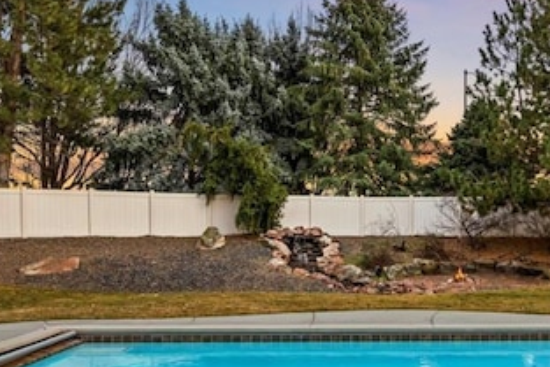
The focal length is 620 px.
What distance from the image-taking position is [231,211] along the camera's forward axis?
1956 centimetres

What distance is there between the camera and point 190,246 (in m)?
18.0

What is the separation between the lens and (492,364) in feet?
24.0

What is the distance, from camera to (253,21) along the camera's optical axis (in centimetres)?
2768

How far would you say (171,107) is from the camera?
1011 inches

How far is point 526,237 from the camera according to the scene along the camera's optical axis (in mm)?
19142

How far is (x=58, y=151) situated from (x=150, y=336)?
1869 cm

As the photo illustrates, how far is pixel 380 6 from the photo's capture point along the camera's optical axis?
28.7m

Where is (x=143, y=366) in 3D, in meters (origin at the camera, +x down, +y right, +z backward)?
(2.29, -1.62, -7.99)

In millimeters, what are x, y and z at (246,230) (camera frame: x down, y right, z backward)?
(1426, -784, -18812)

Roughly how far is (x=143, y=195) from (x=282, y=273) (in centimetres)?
596

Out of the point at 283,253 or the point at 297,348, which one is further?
the point at 283,253

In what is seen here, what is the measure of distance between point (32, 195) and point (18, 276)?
3.53m

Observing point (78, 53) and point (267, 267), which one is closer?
point (267, 267)

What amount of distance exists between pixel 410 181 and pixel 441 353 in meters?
18.5

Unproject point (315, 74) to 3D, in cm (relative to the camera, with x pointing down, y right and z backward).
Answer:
(-431, 169, -2554)

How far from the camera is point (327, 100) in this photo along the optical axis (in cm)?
2535

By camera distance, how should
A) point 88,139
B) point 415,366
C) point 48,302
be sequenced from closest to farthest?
point 415,366
point 48,302
point 88,139

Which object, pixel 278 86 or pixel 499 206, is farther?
pixel 278 86

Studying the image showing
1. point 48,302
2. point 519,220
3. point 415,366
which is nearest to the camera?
point 415,366

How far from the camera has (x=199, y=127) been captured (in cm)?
1992

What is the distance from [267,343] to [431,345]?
221 cm

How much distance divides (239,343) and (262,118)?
1871 cm
